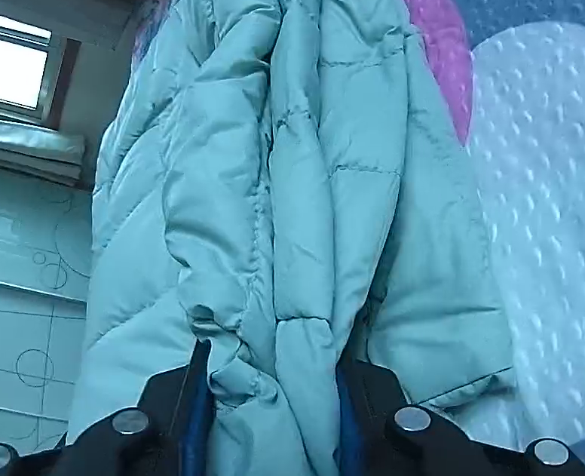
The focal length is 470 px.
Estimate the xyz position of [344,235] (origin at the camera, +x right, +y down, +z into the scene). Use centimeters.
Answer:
(1.3, -0.1, 11.8)

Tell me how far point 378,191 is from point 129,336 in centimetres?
8.2

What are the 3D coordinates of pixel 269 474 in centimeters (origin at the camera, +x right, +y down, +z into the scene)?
(-0.5, 5.3, 9.3)

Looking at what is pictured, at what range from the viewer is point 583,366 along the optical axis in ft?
0.28

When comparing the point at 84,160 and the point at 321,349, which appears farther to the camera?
the point at 84,160

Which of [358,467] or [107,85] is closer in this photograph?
[358,467]

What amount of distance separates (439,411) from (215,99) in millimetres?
110

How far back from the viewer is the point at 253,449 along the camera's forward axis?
9.5 cm

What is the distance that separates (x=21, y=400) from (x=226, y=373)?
7.435ft

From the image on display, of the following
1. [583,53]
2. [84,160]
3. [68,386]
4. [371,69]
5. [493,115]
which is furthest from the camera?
[84,160]

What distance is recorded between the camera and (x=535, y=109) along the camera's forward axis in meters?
0.11

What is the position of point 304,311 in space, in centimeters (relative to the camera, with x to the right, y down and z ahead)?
(0.3, 1.7, 10.8)

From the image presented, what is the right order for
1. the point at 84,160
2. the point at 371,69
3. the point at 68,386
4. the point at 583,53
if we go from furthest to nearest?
the point at 84,160 → the point at 68,386 → the point at 371,69 → the point at 583,53

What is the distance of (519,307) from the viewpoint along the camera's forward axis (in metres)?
0.10

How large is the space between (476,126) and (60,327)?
2.39 metres

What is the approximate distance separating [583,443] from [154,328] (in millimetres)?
112

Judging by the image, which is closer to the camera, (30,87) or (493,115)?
(493,115)

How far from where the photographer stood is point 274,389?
10.1 centimetres

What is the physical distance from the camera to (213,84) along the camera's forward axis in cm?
13.8

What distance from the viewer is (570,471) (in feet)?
0.20

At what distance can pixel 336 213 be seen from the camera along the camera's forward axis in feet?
0.40

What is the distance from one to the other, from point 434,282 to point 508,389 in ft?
0.11

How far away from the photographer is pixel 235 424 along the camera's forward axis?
97 millimetres
